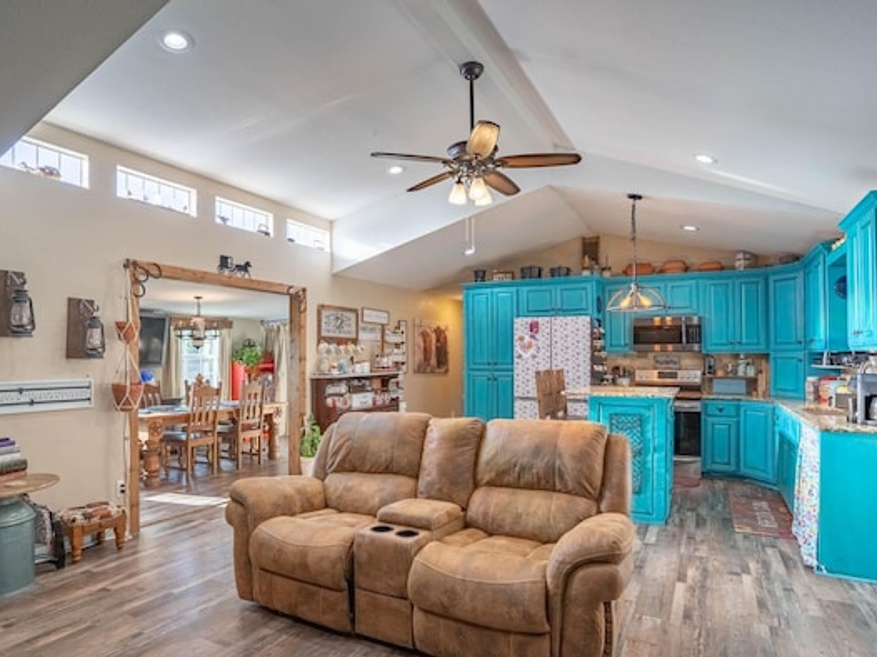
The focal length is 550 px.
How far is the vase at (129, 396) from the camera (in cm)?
412.1
